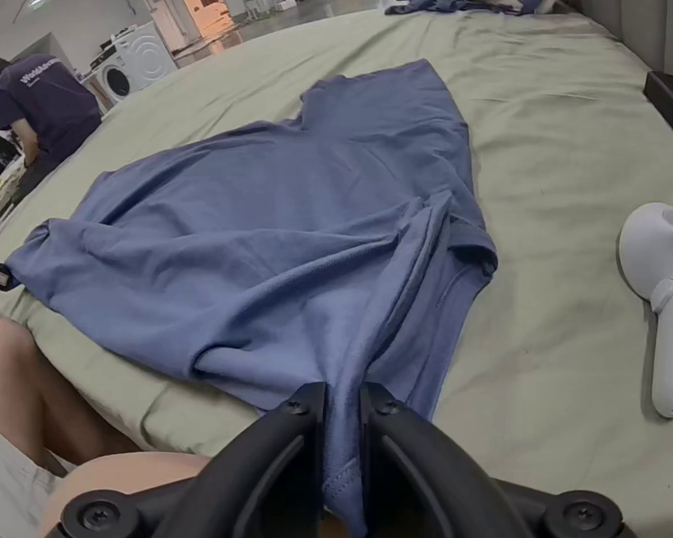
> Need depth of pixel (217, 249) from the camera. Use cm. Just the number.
23.5
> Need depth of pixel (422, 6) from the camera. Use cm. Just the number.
62.9
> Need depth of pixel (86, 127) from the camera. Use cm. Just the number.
99.5
